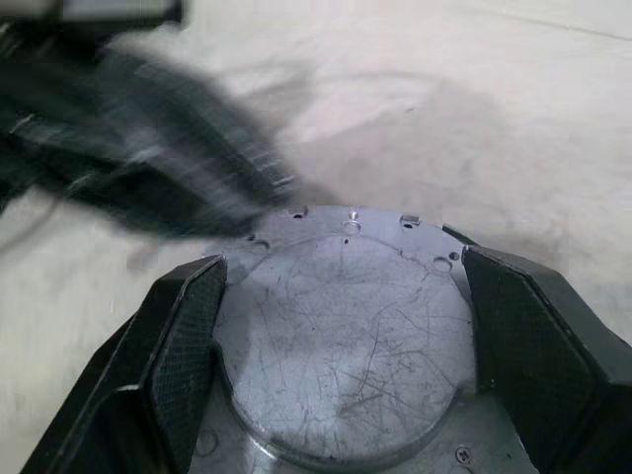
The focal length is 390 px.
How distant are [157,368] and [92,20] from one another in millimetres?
83

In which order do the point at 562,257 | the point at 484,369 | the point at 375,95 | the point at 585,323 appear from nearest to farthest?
the point at 585,323 → the point at 484,369 → the point at 562,257 → the point at 375,95

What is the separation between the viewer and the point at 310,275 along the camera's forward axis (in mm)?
102

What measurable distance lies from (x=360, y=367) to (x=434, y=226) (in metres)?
0.052

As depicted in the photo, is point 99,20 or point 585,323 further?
point 99,20

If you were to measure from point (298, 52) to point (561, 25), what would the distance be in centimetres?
16.5

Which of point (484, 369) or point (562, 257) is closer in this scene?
point (484, 369)

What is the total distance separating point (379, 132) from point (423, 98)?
3.7 centimetres

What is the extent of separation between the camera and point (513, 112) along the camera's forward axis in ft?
0.642

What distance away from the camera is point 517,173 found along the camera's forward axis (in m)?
0.170

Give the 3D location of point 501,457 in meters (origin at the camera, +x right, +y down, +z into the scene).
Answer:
(0.037, 0.043, 0.075)

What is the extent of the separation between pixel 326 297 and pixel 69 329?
4.72 inches

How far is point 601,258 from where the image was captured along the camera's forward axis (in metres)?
0.139

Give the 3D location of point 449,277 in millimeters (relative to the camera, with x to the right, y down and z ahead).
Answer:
(36, 11, 101)

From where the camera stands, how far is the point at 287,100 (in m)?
0.235

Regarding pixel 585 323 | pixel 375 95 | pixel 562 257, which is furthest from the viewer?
pixel 375 95

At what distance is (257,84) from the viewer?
25.2 centimetres

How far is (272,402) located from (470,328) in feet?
0.157

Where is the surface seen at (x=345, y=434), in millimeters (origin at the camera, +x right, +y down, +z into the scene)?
(6, 38, 75)

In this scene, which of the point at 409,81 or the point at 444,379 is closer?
the point at 444,379

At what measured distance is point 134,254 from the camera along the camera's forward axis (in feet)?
0.576

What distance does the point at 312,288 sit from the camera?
0.323 feet

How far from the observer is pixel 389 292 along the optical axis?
97mm
